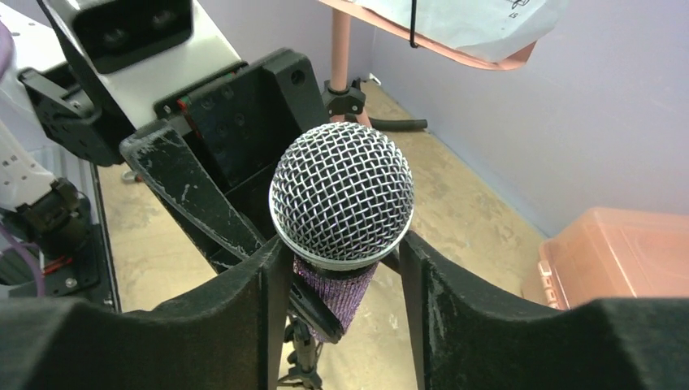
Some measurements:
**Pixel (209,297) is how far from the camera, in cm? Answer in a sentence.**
Along the camera's viewing axis, pixel (209,297) is 7.9 centimeters out.

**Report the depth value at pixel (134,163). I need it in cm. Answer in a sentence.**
From the viewpoint of this photo, pixel (134,163) is 13.3 centimeters away.

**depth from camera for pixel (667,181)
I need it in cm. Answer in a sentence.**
The estimated depth of pixel (667,181) from the camera is 49.3 centimeters.

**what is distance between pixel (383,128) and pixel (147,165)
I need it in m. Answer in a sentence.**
The vector from pixel (383,128) to pixel (147,165) has a length of 0.748 meters.

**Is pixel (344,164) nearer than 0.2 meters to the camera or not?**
yes

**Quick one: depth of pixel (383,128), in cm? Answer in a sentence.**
Along the camera's viewing axis, pixel (383,128) is 84.9 centimeters out.

